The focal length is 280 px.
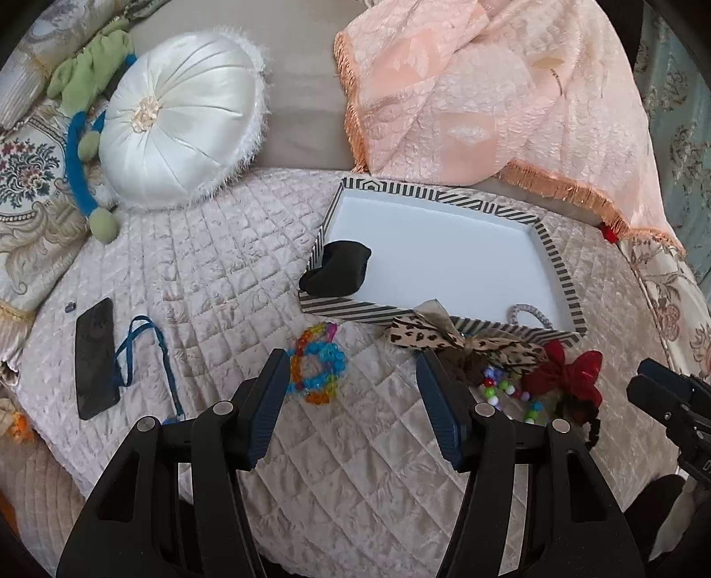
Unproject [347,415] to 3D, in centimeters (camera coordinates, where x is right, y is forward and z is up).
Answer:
(-0.6, 21.2, -10.5)

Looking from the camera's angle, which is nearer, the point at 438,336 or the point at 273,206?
the point at 438,336

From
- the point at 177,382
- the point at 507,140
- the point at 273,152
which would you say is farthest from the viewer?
the point at 273,152

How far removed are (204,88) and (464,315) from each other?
0.506 m

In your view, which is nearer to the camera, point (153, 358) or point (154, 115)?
point (153, 358)

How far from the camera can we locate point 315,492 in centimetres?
16.9

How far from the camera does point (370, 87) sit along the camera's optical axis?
36.7 centimetres

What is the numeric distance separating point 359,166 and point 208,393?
0.459 metres

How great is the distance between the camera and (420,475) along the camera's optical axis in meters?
0.179

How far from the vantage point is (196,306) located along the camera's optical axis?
0.901 ft

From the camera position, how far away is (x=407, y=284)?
306 mm

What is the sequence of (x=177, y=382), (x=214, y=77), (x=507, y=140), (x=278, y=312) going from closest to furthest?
1. (x=177, y=382)
2. (x=278, y=312)
3. (x=214, y=77)
4. (x=507, y=140)

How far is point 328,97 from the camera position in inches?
16.73

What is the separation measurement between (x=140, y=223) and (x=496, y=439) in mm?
554

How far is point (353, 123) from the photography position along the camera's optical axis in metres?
0.409

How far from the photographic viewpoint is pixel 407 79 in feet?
1.162

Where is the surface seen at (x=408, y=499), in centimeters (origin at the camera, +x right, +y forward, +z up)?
(4.2, 16.6, -16.4)

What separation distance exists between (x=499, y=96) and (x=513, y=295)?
1.172 ft

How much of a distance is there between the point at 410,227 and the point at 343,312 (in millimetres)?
177

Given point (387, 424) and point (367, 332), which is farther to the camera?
point (367, 332)

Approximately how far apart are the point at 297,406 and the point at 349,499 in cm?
9.0

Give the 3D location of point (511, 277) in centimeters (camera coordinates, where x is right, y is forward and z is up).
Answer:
(20.7, 32.4, 1.6)

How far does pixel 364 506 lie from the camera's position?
0.537 feet
